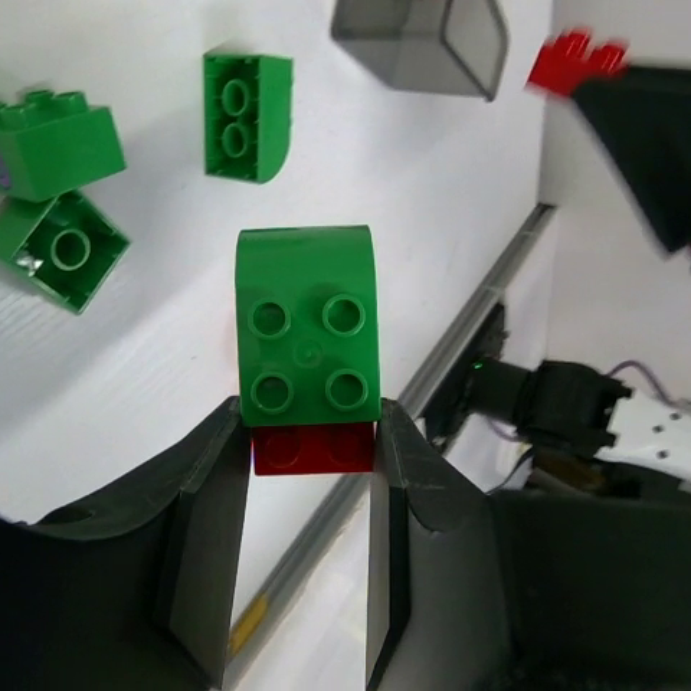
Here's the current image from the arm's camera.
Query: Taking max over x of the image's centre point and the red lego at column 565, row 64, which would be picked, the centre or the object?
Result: the object
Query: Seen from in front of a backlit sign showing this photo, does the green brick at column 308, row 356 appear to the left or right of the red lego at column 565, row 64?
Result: left
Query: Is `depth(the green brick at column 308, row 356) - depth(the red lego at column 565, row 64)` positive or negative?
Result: negative
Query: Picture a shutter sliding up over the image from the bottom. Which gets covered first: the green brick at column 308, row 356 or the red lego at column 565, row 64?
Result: the green brick
